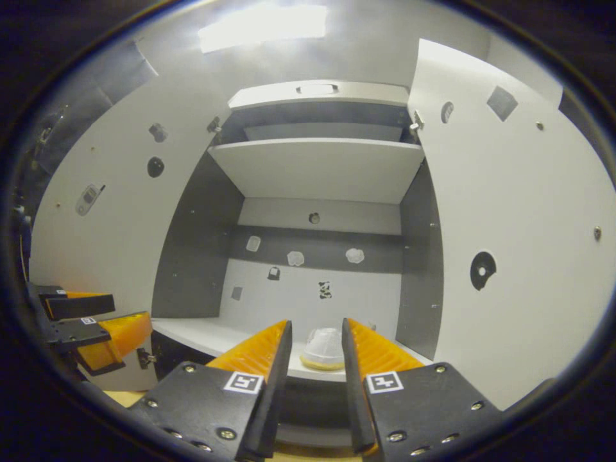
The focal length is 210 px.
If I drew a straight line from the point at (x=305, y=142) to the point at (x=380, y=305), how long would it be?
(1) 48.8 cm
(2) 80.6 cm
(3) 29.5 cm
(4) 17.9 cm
1
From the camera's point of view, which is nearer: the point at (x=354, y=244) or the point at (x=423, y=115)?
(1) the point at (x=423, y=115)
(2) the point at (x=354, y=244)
1
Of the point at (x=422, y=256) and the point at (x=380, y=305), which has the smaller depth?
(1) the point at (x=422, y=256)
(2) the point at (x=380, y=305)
1
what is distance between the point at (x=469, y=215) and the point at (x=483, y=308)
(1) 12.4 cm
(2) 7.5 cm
1
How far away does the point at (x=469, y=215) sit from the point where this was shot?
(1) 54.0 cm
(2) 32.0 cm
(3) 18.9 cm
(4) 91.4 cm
3
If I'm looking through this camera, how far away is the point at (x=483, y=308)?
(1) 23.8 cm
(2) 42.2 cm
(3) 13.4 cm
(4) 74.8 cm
3
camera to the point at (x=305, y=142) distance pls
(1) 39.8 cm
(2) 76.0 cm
1
